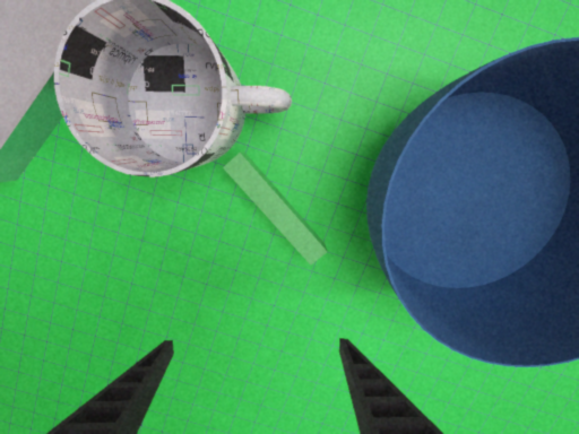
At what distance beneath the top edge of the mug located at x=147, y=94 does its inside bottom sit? 0.06 metres
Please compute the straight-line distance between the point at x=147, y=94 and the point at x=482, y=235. 0.25 metres
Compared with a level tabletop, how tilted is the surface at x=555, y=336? 88°
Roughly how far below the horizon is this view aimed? 77°
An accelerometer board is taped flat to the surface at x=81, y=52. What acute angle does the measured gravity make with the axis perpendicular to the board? 89°
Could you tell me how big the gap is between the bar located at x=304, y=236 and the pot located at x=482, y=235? 0.03 metres
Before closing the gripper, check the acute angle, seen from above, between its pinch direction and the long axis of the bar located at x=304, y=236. 49°
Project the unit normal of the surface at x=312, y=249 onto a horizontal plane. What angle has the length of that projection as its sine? 0°
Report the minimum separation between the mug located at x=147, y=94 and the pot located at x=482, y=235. 0.06 metres
